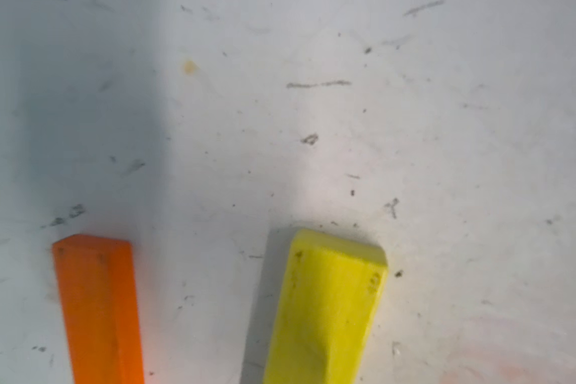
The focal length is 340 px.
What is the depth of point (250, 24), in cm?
10.1
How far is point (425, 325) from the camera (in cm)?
10.9
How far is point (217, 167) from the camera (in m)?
0.117
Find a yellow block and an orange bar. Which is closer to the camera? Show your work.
Yellow block: pixel (336, 269), depth ~ 9.9 cm
Orange bar: pixel (91, 261), depth ~ 12.8 cm
Comparison: 9.9 < 12.8
Closer: yellow block
